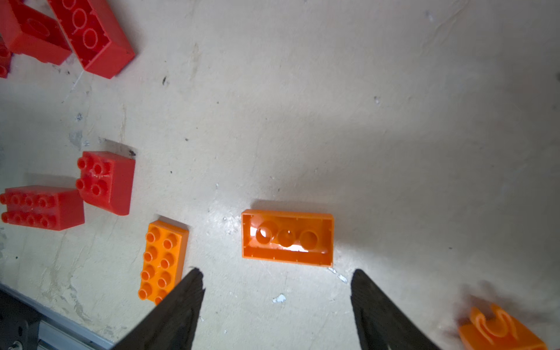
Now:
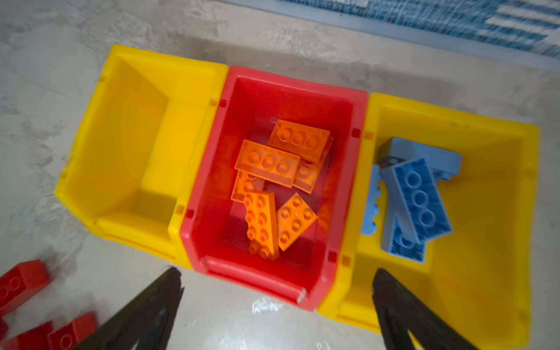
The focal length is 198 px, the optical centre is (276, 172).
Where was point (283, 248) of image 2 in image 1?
out of view
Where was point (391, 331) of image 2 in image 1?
on the gripper
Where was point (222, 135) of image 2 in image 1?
out of view
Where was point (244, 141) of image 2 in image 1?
out of view
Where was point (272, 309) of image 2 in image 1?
out of view
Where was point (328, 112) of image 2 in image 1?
out of view
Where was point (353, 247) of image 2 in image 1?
out of view
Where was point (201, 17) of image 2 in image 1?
out of view
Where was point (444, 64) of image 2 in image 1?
out of view
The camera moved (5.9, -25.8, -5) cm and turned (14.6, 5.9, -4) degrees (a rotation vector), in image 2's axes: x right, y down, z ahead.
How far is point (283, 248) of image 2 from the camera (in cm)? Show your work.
Same point in image 1: out of view, so can't triangulate
Estimated depth ≈ 19.7 cm
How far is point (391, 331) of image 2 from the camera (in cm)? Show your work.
Same point in image 1: it moves with the camera, so can't triangulate
Estimated depth ≈ 8.2 cm
